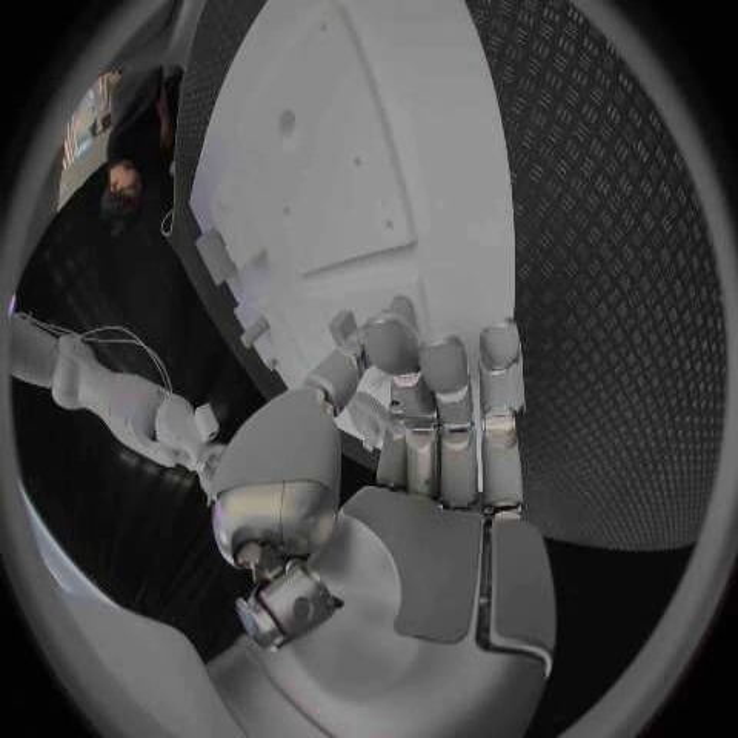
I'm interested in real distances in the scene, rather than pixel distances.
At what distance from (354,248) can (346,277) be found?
0.097 feet

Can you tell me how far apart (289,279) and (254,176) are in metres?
0.082

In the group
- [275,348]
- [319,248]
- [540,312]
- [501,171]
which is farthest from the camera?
[275,348]

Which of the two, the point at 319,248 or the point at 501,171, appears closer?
the point at 501,171

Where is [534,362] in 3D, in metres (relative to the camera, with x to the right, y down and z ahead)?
(0.097, -0.003, 0.103)

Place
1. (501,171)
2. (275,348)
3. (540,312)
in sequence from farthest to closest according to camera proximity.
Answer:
(275,348)
(540,312)
(501,171)

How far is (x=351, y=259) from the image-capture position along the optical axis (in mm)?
133

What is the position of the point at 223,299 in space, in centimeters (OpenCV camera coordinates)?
(-29.7, -11.1, 34.9)

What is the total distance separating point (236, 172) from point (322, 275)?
0.400 feet

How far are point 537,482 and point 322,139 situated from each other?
27.5cm

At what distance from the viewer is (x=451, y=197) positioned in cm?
8.0

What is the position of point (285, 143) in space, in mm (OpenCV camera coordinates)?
(-55, -114, 96)

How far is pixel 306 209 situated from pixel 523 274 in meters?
0.131

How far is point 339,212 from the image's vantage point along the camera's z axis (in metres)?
0.107

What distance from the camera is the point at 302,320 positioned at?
0.688ft

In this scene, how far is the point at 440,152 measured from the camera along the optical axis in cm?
7.0

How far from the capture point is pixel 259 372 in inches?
20.01

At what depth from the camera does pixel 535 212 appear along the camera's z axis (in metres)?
0.065

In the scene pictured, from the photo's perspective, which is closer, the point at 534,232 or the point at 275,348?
the point at 534,232

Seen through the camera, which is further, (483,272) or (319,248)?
(319,248)

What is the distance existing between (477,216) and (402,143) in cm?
4.5

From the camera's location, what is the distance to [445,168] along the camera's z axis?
74 millimetres

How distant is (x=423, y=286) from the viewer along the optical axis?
4.52 inches
